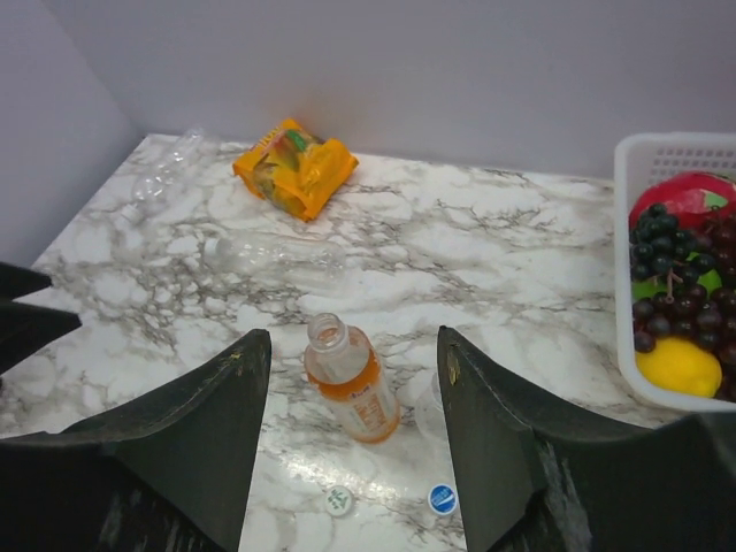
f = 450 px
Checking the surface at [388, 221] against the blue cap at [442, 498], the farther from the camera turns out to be the surface at [388, 221].
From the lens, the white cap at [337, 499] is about 47.1 cm away.
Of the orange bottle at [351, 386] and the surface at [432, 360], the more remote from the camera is the surface at [432, 360].
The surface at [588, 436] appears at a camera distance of 6.1 cm.
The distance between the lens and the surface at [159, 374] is 59.7 cm.
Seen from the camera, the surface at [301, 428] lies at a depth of 52.1 cm.
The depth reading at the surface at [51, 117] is 78.7 cm.
